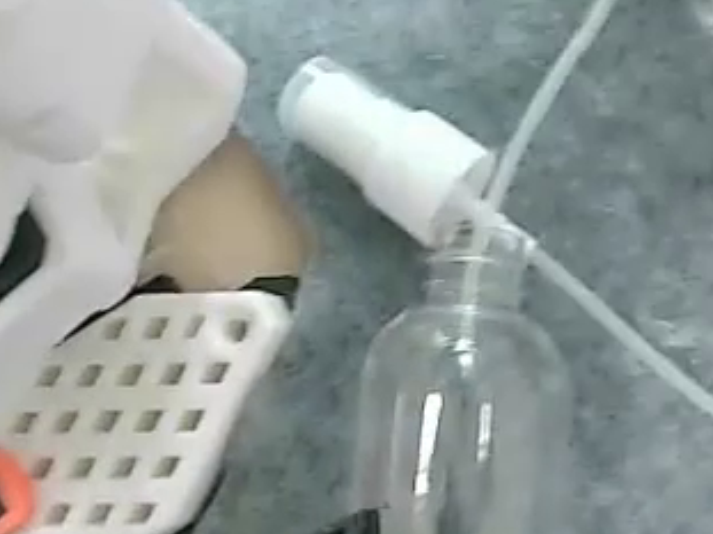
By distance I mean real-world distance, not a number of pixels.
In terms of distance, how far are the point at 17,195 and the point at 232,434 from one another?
84 millimetres

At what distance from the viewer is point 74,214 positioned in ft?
0.601

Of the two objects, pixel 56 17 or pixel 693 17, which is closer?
pixel 56 17

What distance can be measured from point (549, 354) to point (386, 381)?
0.034 metres

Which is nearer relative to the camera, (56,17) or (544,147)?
(56,17)

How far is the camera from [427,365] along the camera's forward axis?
0.675ft

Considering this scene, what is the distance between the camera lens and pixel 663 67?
0.220 metres

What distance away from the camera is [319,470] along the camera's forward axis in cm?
22.8

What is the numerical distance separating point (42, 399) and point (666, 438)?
131 mm

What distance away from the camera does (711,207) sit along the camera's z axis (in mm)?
214

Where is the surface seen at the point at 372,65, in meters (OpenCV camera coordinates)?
(0.004, -0.044, 0.236)

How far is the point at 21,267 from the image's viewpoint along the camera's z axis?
0.588 ft

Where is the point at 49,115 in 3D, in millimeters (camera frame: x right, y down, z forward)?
(-40, -20, 147)

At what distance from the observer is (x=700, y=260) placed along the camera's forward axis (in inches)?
8.41

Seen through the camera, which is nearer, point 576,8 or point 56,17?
point 56,17

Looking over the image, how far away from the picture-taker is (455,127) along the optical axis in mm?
232

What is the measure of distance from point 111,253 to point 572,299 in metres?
0.093

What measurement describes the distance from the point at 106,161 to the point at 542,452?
0.102 m

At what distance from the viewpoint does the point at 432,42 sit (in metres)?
0.234

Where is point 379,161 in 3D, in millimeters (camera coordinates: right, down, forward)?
(5, -21, 214)

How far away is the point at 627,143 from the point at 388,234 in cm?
5.5
